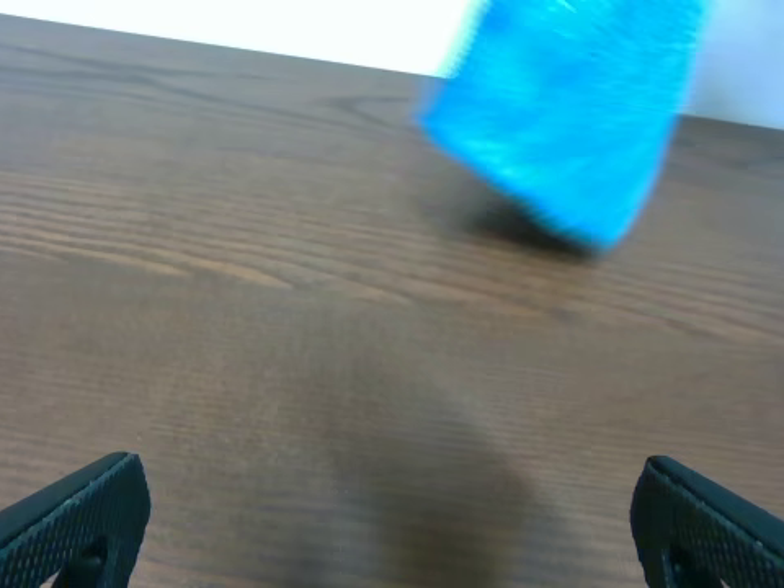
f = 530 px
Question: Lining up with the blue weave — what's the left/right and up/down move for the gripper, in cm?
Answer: right: 9.1 centimetres, up: 3.4 centimetres

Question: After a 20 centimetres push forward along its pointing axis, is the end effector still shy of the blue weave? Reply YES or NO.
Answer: YES

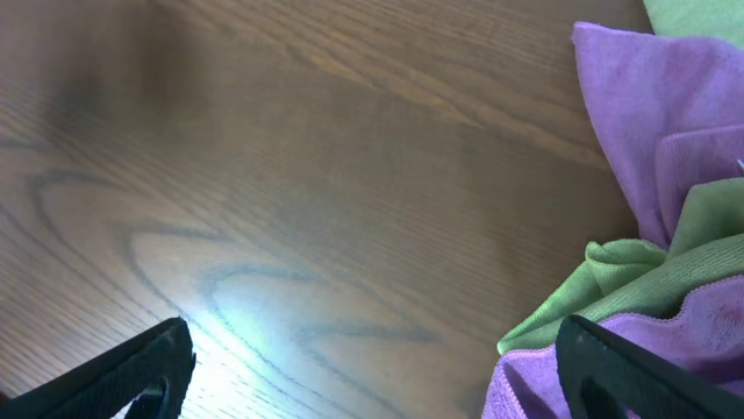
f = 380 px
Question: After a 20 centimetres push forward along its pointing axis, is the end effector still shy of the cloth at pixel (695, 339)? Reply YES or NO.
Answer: NO

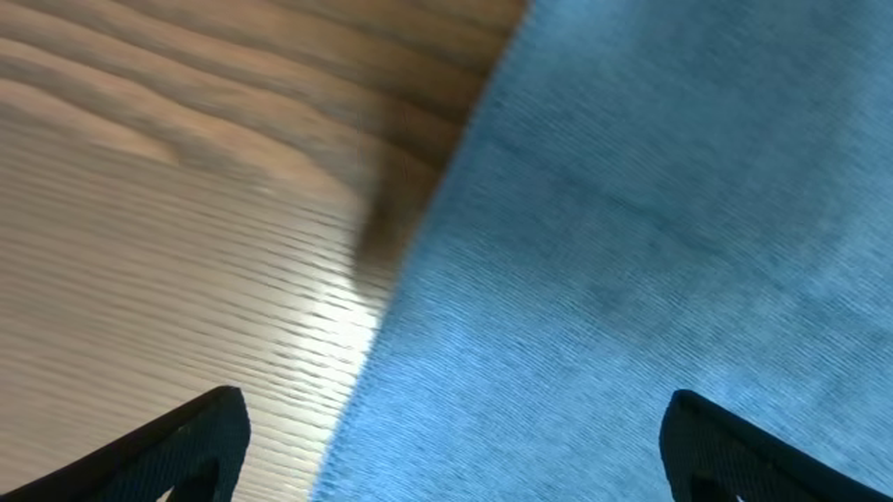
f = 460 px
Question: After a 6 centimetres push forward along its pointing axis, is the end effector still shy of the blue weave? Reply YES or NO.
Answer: NO

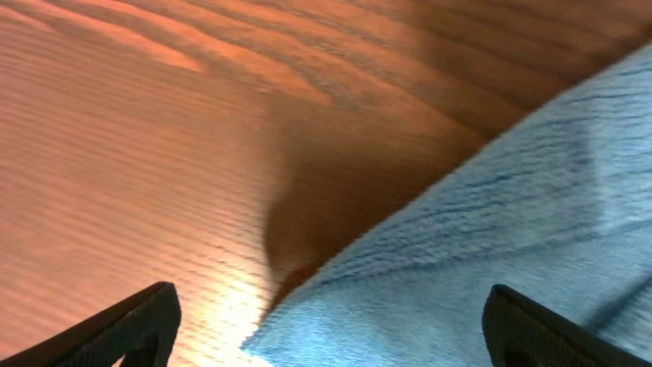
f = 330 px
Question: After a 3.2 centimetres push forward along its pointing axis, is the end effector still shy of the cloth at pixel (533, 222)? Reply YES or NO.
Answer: YES

